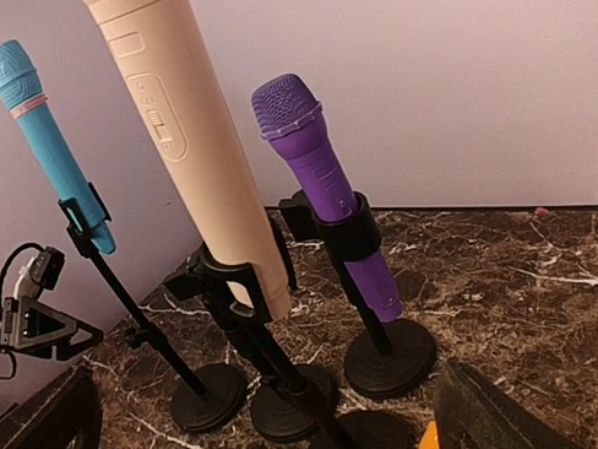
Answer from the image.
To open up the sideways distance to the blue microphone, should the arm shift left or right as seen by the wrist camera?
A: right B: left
A

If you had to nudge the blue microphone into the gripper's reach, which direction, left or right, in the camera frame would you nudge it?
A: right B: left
A

